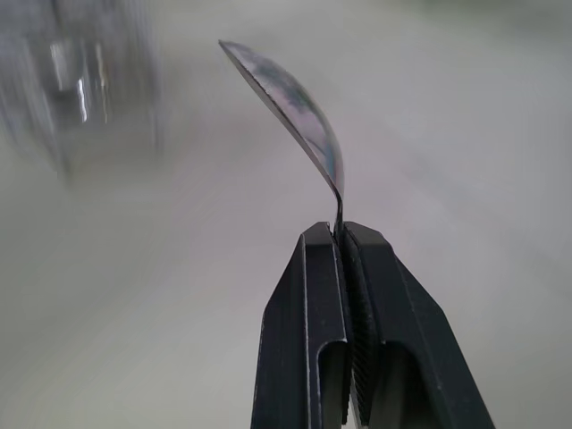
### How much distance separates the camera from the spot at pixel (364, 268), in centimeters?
approx. 6.9 cm

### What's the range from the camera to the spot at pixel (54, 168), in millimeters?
approx. 205 mm

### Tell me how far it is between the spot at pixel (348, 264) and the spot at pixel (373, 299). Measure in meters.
approx. 0.014 m

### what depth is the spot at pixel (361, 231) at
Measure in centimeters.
approx. 8.2 cm

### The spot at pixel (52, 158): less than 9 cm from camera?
no

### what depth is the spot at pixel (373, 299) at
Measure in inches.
approx. 2.5 in

